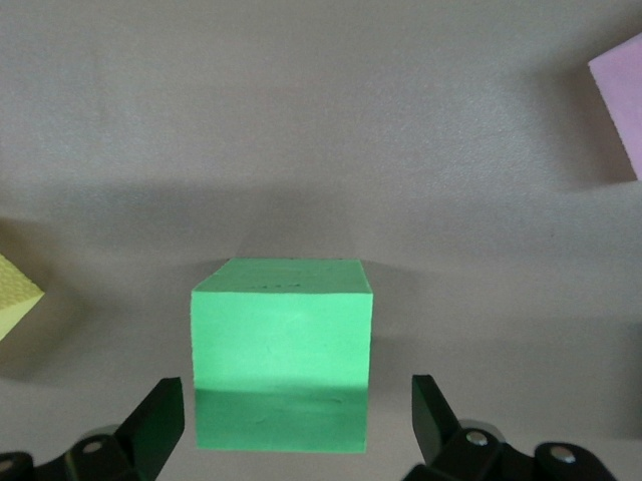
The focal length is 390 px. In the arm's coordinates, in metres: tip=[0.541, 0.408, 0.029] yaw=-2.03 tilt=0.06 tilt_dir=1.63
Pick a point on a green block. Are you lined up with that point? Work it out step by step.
Green block: at (282, 325)
Spot straight below the gripper: (297, 383)
Gap right in the picture ≈ -0.001 m
Gap up in the picture ≈ 0.038 m
Picture right, in the arm's axes = (cos(yaw), sin(yaw)) = (cos(-2.03), sin(-2.03)) = (-0.443, -0.896)
Picture up, in the arm's axes = (-sin(yaw), cos(yaw)) = (0.896, -0.443)
Move = gap right × picture right + gap up × picture up = -0.001 × (-0.443, -0.896) + 0.038 × (0.896, -0.443) = (0.034, -0.016) m
Goal = tip + move = (0.541, 0.408) + (0.034, -0.016) = (0.575, 0.392) m
Distance to move = √(0.034² + (-0.016)²) = 0.038 m
Lined up (within 0.02 m)? 0.038 ≥ 0.02, so no
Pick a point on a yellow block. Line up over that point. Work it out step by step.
Yellow block: at (21, 295)
Spot straight below the gripper: (297, 383)
Gap right in the picture ≈ -0.134 m
Gap up in the picture ≈ 0.033 m
Picture right, in the arm's axes = (cos(yaw), sin(yaw)) = (cos(-2.03), sin(-2.03)) = (-0.443, -0.896)
Picture up, in the arm's axes = (-sin(yaw), cos(yaw)) = (0.896, -0.443)
Move = gap right × picture right + gap up × picture up = -0.134 × (-0.443, -0.896) + 0.033 × (0.896, -0.443) = (0.089, 0.105) m
Goal = tip + move = (0.541, 0.408) + (0.089, 0.105) = (0.630, 0.513) m
Distance to move = √(0.089² + 0.105²) = 0.138 m
Lined up before the move (within 0.02 m)? 0.138 ≥ 0.02, so no
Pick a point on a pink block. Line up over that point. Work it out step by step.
Pink block: at (616, 70)
Spot straight below the gripper: (297, 383)
Gap right in the picture ≈ 0.136 m
Gap up in the picture ≈ 0.131 m
Picture right, in the arm's axes = (cos(yaw), sin(yaw)) = (cos(-2.03), sin(-2.03)) = (-0.443, -0.896)
Picture up, in the arm's axes = (-sin(yaw), cos(yaw)) = (0.896, -0.443)
Move = gap right × picture right + gap up × picture up = 0.136 × (-0.443, -0.896) + 0.131 × (0.896, -0.443) = (0.057, -0.180) m
Goal = tip + move = (0.541, 0.408) + (0.057, -0.180) = (0.598, 0.228) m
Distance to move = √(0.057² + (-0.180)²) = 0.189 m
Lined up before the move (within 0.02 m)? 0.189 ≥ 0.02, so no
